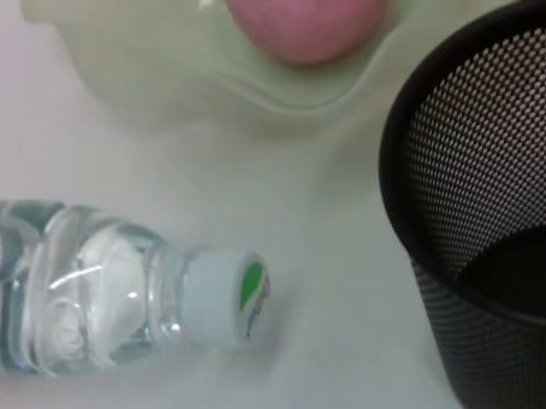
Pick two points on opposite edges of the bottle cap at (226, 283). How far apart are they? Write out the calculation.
Real size: about 3.0 cm
Edges: (226, 250), (226, 345)
Apparent size = 345 - 250 = 95 px
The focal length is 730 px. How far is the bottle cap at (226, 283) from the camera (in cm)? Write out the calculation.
Depth = focal length * real size / apparent size = 730 * 3.0 / 95 = 23.1 cm
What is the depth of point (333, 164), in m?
0.296
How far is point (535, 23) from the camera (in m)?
0.171
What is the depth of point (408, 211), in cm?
16.9
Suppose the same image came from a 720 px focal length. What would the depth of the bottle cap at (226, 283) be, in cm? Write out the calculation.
Depth = focal length * real size / apparent size = 720 * 3.0 / 95 = 22.7 cm
